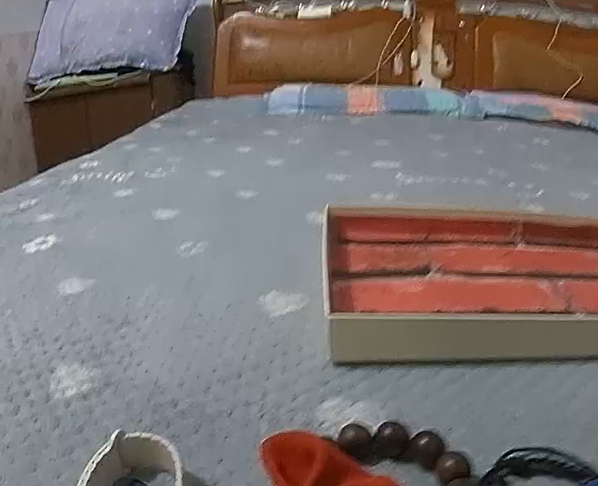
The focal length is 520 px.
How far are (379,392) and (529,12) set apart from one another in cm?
206.1

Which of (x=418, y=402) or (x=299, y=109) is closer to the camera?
(x=418, y=402)

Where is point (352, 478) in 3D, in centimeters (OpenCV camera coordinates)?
(1.9, 8.6, 17.5)

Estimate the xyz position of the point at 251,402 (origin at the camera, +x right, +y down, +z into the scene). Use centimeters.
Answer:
(-2.9, 9.4, 29.8)

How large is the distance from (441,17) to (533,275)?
172.8 cm

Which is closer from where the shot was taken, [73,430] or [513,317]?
[73,430]

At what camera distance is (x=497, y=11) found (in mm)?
1861

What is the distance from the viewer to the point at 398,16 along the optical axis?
188.4 centimetres

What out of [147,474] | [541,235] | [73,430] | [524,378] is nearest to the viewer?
[147,474]

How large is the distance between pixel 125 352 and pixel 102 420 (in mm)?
74

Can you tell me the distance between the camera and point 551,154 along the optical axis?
1071mm

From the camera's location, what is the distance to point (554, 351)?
0.323 metres

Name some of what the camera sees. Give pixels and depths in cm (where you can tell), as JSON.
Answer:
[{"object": "brown bead bracelet", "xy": [440, 466]}, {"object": "nightstand", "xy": [98, 107], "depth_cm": 187.1}, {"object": "white band", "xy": [129, 464]}, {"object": "beige tray", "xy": [524, 341], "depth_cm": 32.1}, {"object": "wooden headboard", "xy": [423, 27], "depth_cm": 186.5}]

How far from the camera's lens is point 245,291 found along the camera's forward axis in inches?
17.23

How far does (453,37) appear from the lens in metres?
1.854

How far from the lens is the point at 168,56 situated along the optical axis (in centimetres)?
184.3

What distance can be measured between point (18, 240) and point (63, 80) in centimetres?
152.3

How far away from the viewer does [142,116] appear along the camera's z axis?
1.863 metres
